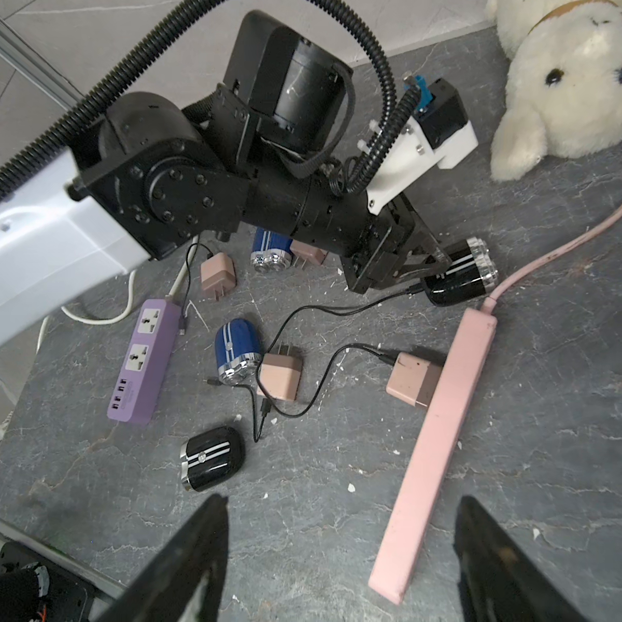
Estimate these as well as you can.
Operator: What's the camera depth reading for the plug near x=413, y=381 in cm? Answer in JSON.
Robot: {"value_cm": 32.4}
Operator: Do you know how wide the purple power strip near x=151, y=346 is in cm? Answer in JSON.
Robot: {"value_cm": 5.7}
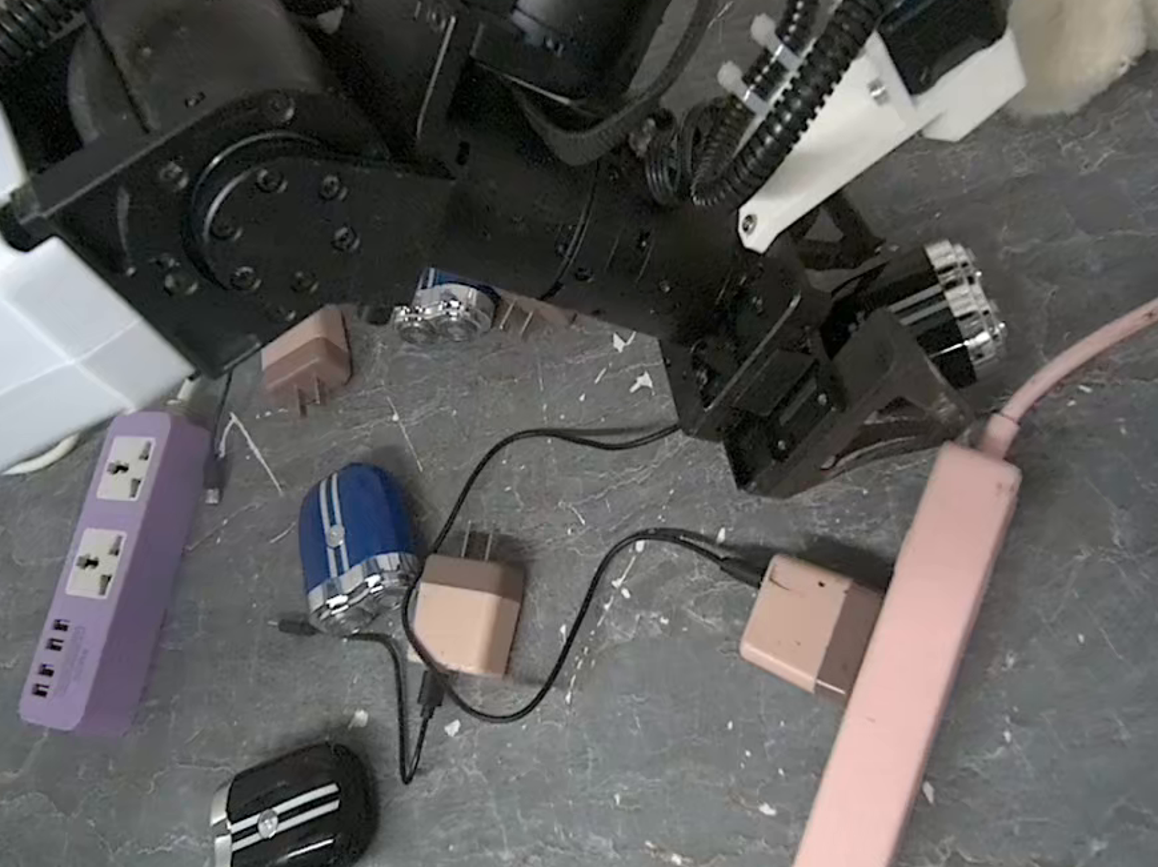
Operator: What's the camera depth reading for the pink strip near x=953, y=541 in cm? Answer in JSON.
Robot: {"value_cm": 30.4}
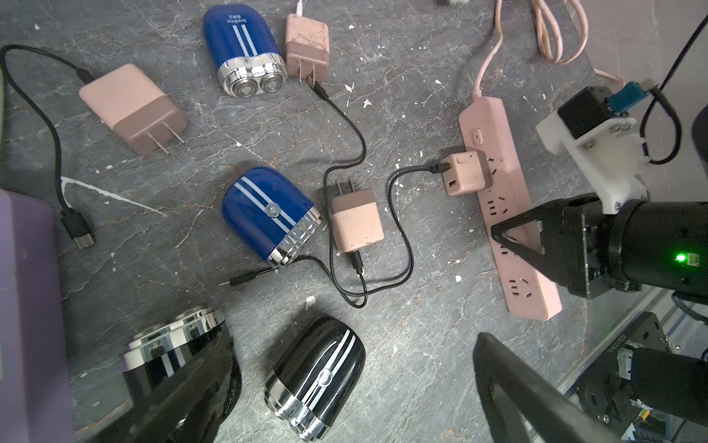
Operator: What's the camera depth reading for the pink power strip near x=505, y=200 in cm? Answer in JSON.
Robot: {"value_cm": 26.5}
